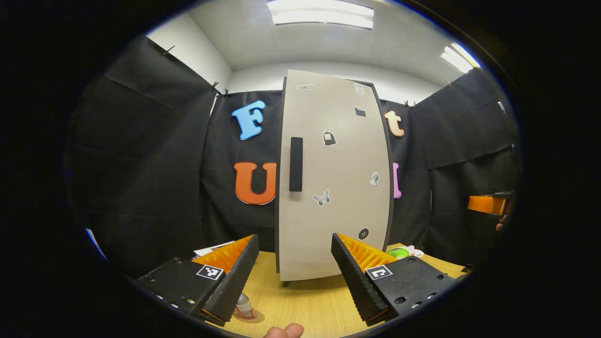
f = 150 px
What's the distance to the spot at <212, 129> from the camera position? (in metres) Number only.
0.927
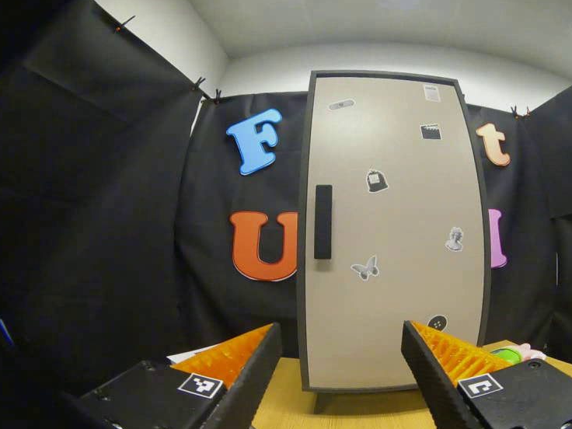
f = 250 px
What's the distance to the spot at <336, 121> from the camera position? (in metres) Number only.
0.498
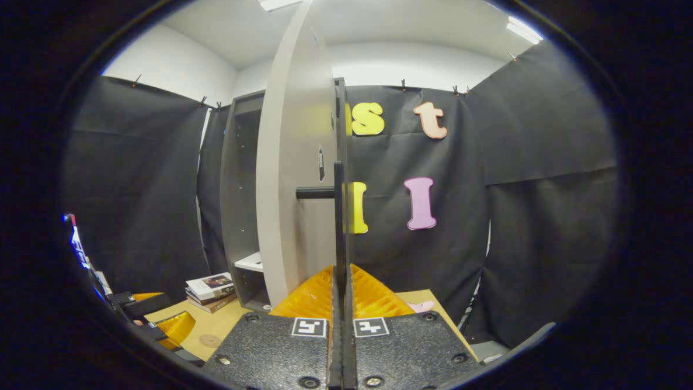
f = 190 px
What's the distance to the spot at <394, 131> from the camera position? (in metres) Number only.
0.980
